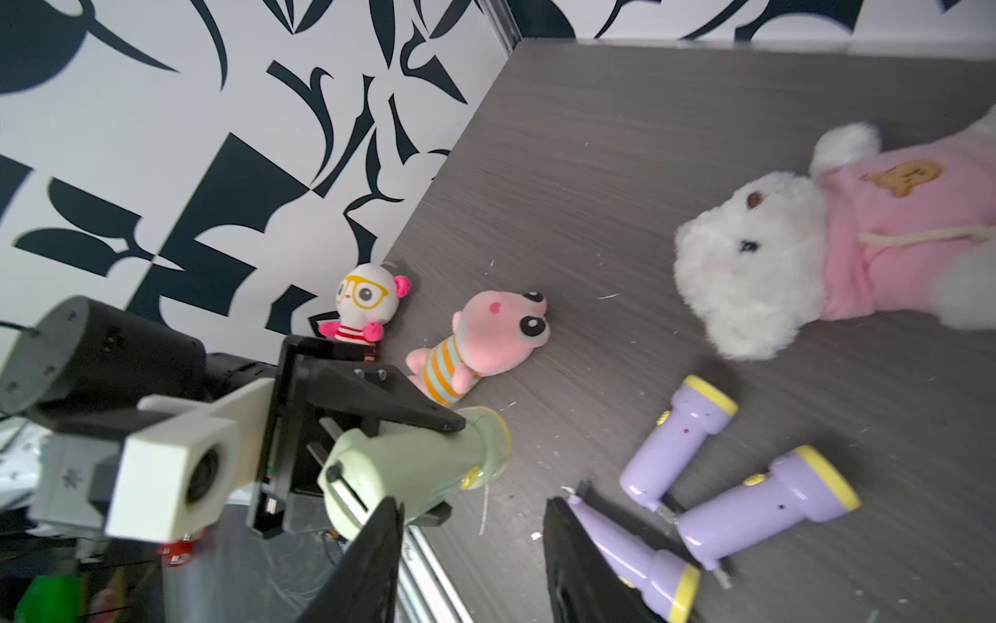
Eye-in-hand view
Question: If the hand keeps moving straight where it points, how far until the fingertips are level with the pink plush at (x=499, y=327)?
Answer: 11.4 inches

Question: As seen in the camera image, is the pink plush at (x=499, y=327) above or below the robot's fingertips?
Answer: Above

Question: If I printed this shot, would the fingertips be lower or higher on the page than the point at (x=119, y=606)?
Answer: Higher

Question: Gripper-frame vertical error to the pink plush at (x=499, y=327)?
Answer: Down 4.1 inches

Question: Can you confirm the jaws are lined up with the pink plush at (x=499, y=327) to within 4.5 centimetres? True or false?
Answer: False

